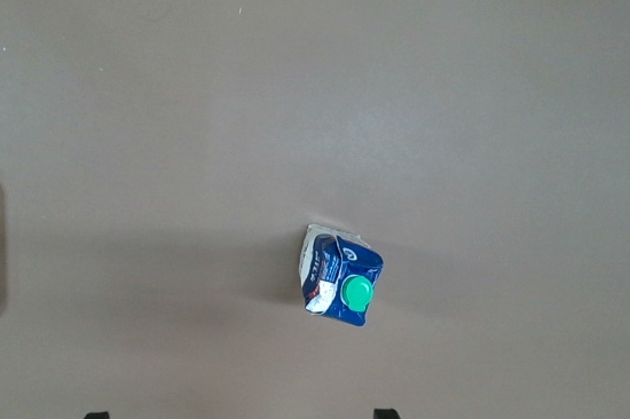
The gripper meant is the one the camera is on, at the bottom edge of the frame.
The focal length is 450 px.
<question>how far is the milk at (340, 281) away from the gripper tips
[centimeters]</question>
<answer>29.1 cm</answer>
